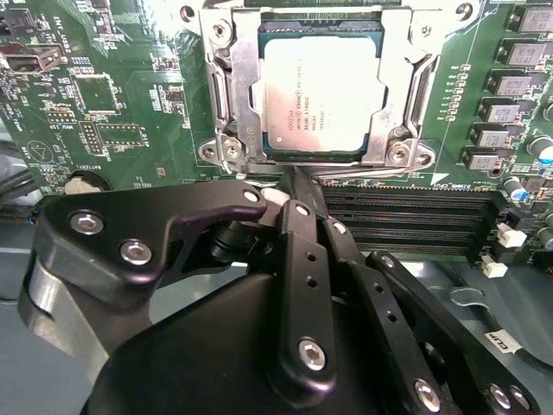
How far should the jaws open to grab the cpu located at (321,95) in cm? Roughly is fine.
5

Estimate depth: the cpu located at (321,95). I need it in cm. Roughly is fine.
13

